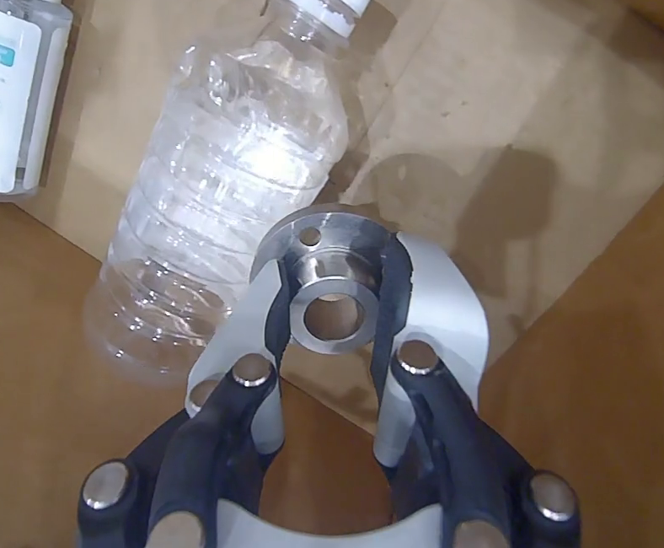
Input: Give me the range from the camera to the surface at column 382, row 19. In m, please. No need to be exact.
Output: The surface at column 382, row 19 sits about 0.16 m away.
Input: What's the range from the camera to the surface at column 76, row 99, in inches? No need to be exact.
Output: Roughly 8 in from the viewpoint.
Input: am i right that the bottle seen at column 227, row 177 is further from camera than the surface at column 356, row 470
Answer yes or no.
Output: No.
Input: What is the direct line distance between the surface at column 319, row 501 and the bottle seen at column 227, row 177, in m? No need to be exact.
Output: ~0.15 m
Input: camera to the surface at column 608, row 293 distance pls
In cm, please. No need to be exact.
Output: Its depth is about 15 cm.
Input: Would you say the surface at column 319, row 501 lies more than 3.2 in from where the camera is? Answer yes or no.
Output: Yes.
